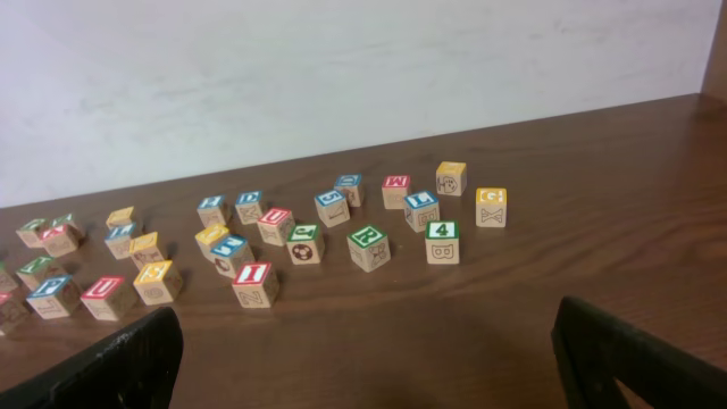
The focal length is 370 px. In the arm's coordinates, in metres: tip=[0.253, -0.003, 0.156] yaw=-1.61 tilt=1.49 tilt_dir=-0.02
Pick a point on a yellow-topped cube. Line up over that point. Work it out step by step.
Yellow-topped cube: at (452, 169)
Where the gripper would land: below the image
Error right in the image ≈ 0.089 m
Error up in the image ≈ 0.344 m
Image right, in the arm's axes = (cos(yaw), sin(yaw)) = (cos(-1.61), sin(-1.61)) = (-0.039, -0.999)
Image up, in the arm's axes = (-sin(yaw), cos(yaw)) = (0.999, -0.039)
Move = error right × image right + error up × image up = 0.089 × (-0.039, -0.999) + 0.344 × (0.999, -0.039) = (0.340, -0.102) m
Goal = tip + move = (0.253, -0.003) + (0.340, -0.102) = (0.593, -0.105) m
Length of the move = √(0.340² + (-0.102)²) = 0.355 m
Lined up before the move (within 0.02 m)? 0.355 ≥ 0.02, so no
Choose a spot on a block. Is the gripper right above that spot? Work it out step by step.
Block: at (369, 250)
Where the gripper would land: below the image
Error right in the image ≈ -0.015 m
Error up in the image ≈ 0.216 m
Image right, in the arm's axes = (cos(yaw), sin(yaw)) = (cos(-1.61), sin(-1.61)) = (-0.039, -0.999)
Image up, in the arm's axes = (-sin(yaw), cos(yaw)) = (0.999, -0.039)
Move = error right × image right + error up × image up = -0.015 × (-0.039, -0.999) + 0.216 × (0.999, -0.039) = (0.216, 0.007) m
Goal = tip + move = (0.253, -0.003) + (0.216, 0.007) = (0.469, 0.004) m
Length of the move = √(0.216² + 0.007²) = 0.216 m
Lined up (within 0.02 m)? 0.216 ≥ 0.02, so no
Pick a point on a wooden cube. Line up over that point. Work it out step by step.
Wooden cube: at (157, 283)
Where the gripper would land: below the image
Error right in the image ≈ -0.223 m
Error up in the image ≈ 0.202 m
Image right, in the arm's axes = (cos(yaw), sin(yaw)) = (cos(-1.61), sin(-1.61)) = (-0.039, -0.999)
Image up, in the arm's axes = (-sin(yaw), cos(yaw)) = (0.999, -0.039)
Move = error right × image right + error up × image up = -0.223 × (-0.039, -0.999) + 0.202 × (0.999, -0.039) = (0.210, 0.215) m
Goal = tip + move = (0.253, -0.003) + (0.210, 0.215) = (0.463, 0.212) m
Length of the move = √(0.210² + 0.215²) = 0.301 m
Lined up before the move (within 0.02 m)? 0.301 ≥ 0.02, so no
